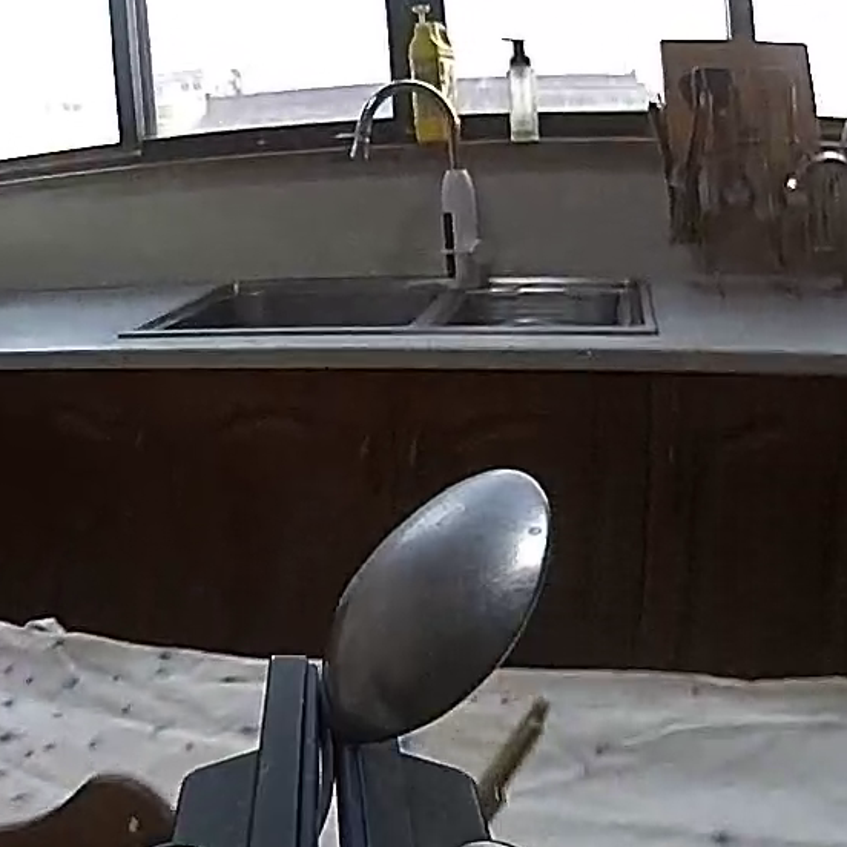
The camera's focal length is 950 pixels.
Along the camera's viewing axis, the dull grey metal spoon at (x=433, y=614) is 10 centimeters out.
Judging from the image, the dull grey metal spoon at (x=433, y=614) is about 4 centimeters long.
